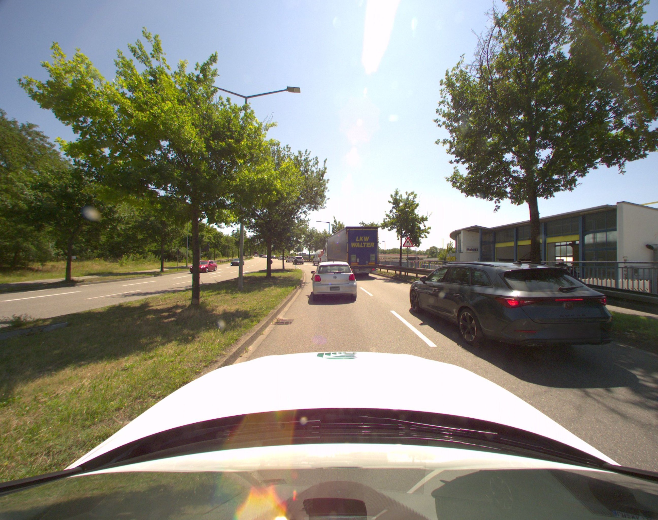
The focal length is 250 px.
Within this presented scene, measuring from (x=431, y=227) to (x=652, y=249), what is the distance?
47.8ft

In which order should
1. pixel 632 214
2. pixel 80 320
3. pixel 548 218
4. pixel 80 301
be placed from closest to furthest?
pixel 80 320
pixel 80 301
pixel 632 214
pixel 548 218

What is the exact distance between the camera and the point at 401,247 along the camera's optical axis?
1989cm

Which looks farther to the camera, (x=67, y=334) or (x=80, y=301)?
(x=80, y=301)

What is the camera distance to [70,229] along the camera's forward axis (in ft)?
57.7

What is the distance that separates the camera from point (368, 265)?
21.5 metres

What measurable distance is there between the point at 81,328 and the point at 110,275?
80.4ft

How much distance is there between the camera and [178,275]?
26.4 meters

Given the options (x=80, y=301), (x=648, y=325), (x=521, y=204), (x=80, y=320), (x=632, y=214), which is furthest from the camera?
(x=632, y=214)

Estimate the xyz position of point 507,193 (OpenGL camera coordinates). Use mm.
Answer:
(6186, 2285, -8759)

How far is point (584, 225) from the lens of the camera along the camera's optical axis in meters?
19.6

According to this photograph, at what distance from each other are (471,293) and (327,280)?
5.22m

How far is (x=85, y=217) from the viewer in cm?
1748

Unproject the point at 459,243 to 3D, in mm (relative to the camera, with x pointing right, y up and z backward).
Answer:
(17217, 1996, -33612)

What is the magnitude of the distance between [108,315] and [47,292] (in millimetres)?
11599

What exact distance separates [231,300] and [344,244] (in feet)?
41.7

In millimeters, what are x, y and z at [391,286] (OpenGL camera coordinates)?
(3140, -1487, -13400)

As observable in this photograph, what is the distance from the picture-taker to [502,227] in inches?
1069

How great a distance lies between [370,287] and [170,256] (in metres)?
48.4

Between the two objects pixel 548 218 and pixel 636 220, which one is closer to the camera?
pixel 636 220

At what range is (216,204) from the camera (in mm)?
6441

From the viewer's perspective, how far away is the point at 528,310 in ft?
11.2
